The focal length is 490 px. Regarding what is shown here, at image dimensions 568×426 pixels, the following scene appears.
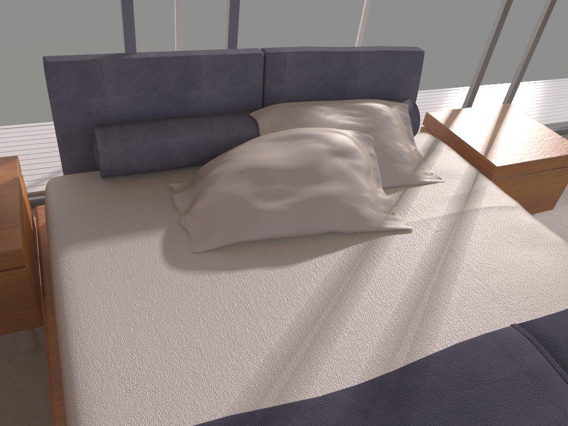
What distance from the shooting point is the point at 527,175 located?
8.12 ft

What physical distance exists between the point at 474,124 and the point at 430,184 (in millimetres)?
753

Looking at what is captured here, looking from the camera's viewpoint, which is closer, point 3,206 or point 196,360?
point 196,360

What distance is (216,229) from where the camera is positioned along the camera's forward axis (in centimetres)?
167

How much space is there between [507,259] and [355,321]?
2.28 feet

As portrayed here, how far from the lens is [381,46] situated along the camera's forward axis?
2309 millimetres

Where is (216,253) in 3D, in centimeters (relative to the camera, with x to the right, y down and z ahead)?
(-23, 14, 163)

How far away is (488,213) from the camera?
2.00m

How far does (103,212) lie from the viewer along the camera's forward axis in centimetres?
173

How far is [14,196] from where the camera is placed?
1.74 metres

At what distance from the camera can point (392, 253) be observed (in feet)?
5.70

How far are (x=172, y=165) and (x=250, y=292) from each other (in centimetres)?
67

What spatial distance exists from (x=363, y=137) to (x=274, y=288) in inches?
31.6

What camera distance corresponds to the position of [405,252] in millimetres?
1751

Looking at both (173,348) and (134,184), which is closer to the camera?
(173,348)

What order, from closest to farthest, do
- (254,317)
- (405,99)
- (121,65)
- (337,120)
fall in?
(254,317)
(121,65)
(337,120)
(405,99)

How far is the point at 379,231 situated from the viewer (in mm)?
1826

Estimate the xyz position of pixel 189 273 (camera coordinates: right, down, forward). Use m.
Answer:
(-0.30, 0.19, 1.55)

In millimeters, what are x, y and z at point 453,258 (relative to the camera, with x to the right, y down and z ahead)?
(605, 163, 1756)

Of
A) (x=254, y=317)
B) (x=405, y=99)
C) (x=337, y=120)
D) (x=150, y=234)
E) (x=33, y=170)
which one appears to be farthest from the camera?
(x=33, y=170)

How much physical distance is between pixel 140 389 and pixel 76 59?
1.20m

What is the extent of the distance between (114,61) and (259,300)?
1041 millimetres

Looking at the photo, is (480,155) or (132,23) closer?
(132,23)
